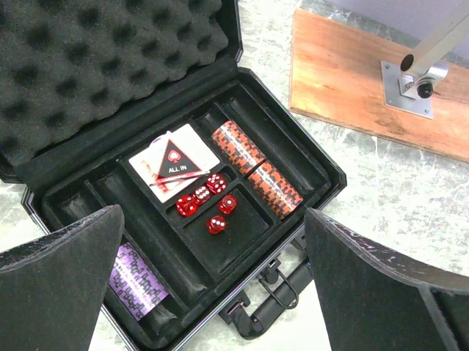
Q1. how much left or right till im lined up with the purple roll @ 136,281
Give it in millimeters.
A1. 80 to the left

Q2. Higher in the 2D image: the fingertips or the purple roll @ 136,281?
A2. The fingertips

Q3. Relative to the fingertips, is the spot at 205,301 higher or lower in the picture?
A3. Lower

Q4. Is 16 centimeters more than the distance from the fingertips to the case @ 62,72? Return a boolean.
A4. False

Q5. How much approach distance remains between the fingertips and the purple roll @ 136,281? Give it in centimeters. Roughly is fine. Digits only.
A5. 3

